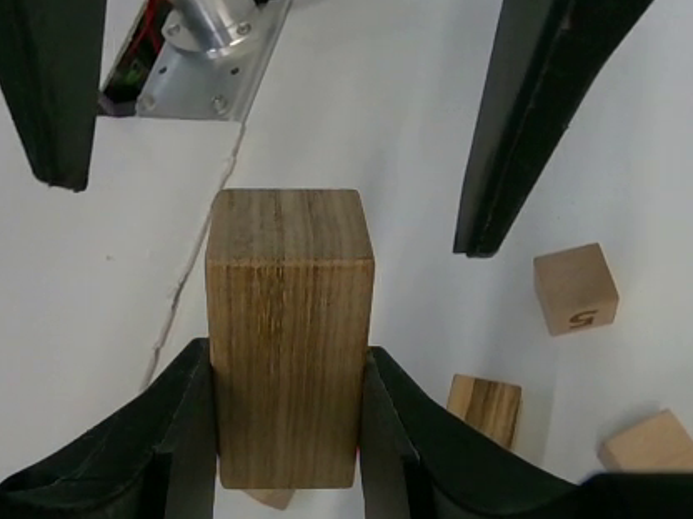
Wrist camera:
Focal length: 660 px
How wide is the tan wood block located at column 289, row 257 where the fingers would close on it? A rough figure will do. ~3 centimetres.
Let me know the length of the tan wood block located at column 289, row 257. A rough figure will do. ~6 centimetres.
Can you tell how far the tan wood block located at column 289, row 257 is from the camera? A rough figure will do. ~11 centimetres.
